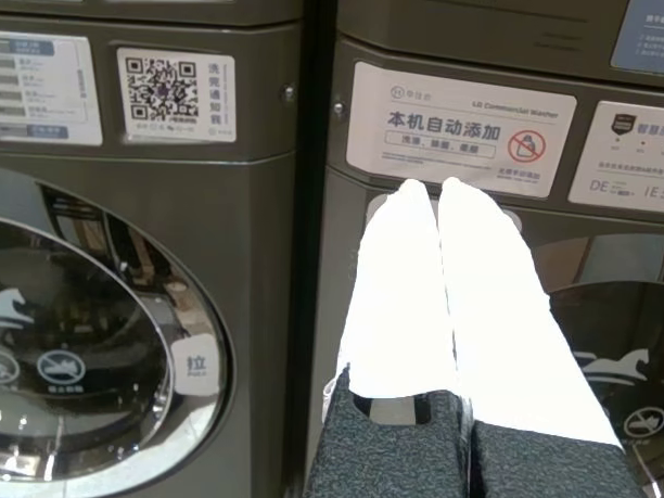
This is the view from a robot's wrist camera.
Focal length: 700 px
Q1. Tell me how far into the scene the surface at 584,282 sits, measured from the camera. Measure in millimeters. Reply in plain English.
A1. In camera coordinates, the surface at 584,282 has a depth of 718 mm.

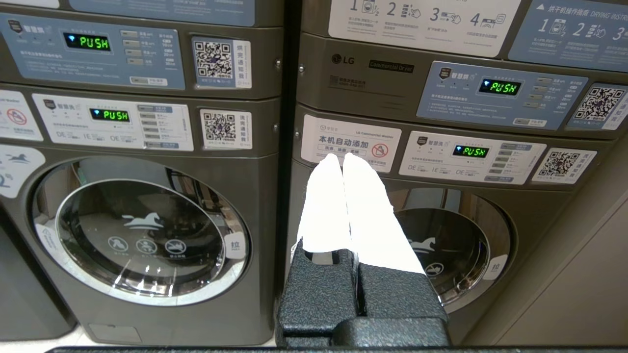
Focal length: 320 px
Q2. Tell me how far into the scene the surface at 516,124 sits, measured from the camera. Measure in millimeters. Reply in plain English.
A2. In camera coordinates, the surface at 516,124 has a depth of 608 mm.

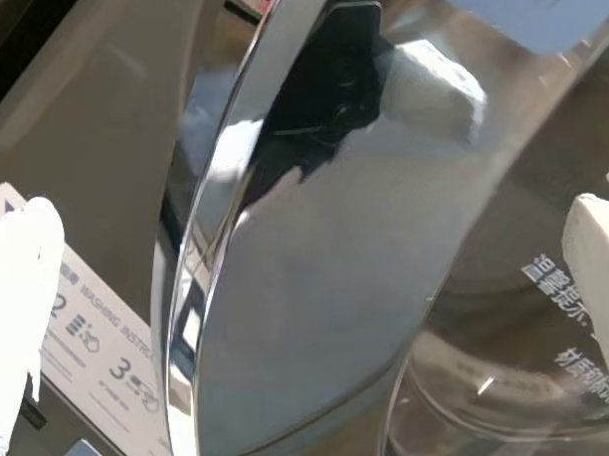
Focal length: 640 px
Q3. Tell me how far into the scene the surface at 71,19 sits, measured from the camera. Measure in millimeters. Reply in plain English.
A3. In camera coordinates, the surface at 71,19 has a depth of 455 mm.

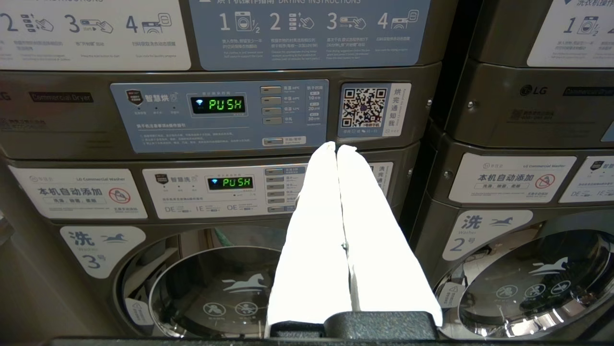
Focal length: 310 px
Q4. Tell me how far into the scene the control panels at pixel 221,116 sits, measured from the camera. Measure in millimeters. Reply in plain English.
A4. In camera coordinates, the control panels at pixel 221,116 has a depth of 434 mm.

